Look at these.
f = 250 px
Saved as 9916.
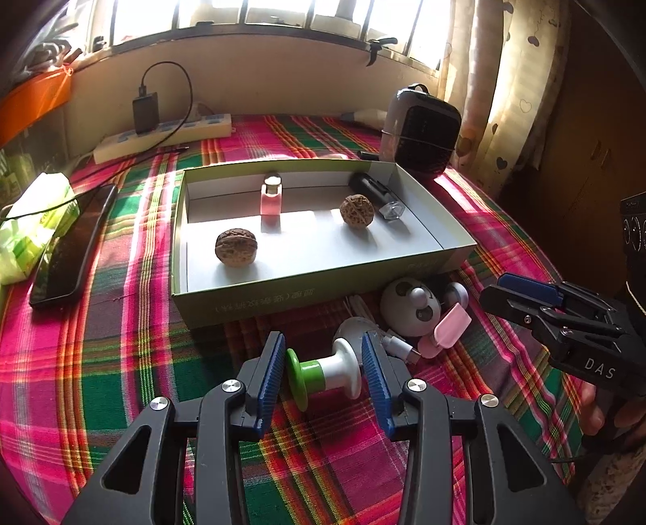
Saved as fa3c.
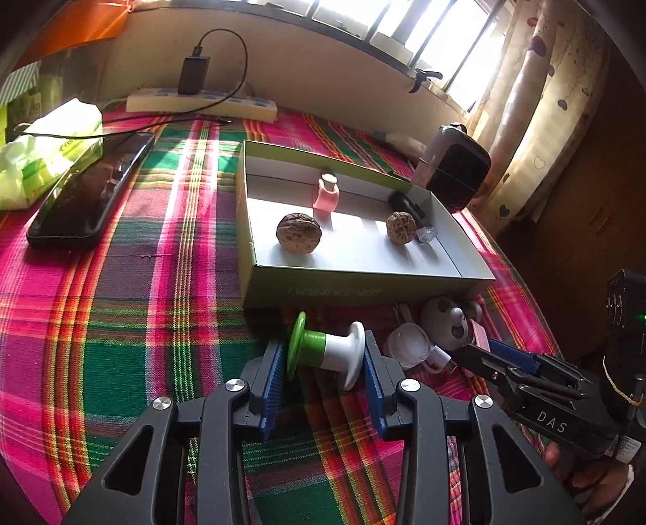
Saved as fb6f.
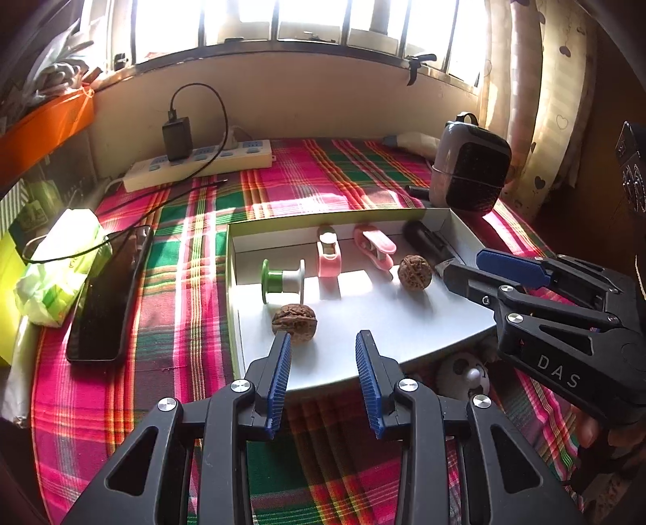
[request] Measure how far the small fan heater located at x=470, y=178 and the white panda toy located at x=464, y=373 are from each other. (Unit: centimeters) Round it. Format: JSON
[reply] {"answer_cm": 25}
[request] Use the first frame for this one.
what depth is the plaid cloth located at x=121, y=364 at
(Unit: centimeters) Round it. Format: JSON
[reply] {"answer_cm": 11}
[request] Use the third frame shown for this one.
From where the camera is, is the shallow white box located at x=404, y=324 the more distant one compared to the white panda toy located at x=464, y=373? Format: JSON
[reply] {"answer": true}
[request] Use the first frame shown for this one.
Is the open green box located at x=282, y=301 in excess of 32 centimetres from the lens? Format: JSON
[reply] {"answer": false}
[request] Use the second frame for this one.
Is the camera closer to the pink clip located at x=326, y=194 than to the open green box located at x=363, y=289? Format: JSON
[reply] {"answer": false}
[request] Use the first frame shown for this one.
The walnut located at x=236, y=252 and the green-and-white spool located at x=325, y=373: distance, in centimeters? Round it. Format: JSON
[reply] {"answer_cm": 10}
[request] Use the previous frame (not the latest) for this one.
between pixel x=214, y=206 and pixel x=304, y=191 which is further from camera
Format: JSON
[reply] {"answer": "pixel x=304, y=191"}
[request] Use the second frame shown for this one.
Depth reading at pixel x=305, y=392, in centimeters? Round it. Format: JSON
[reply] {"answer_cm": 11}
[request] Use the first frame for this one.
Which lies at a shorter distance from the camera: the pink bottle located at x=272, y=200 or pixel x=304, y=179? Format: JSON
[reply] {"answer": "pink bottle located at x=272, y=200"}
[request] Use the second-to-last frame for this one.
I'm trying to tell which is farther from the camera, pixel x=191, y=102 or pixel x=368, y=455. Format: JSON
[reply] {"answer": "pixel x=191, y=102"}
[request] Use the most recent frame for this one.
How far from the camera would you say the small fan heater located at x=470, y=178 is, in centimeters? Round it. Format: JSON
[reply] {"answer_cm": 27}
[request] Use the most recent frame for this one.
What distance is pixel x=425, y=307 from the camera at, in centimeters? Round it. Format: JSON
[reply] {"answer_cm": 20}
